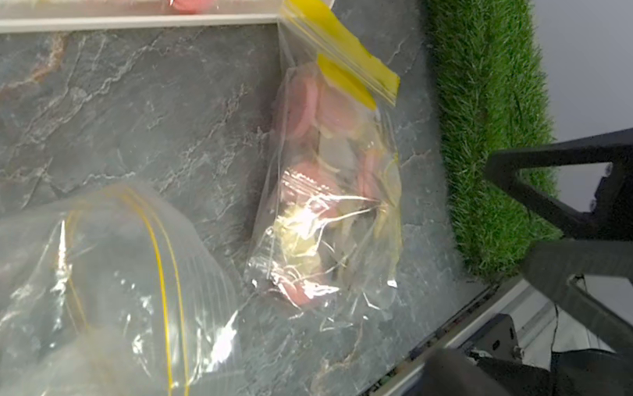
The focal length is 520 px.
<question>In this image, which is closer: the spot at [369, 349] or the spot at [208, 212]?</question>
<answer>Going with the spot at [208, 212].</answer>
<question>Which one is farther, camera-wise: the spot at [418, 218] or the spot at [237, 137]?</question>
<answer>The spot at [418, 218] is farther.</answer>
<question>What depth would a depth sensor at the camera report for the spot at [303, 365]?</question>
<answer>40.9 cm.</answer>
